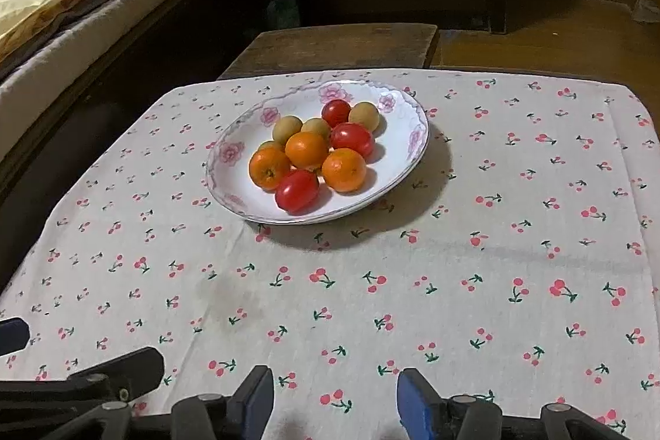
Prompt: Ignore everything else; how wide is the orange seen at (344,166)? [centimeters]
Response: 3.4

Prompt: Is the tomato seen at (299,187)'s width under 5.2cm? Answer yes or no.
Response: yes

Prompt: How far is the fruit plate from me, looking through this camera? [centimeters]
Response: 34.7

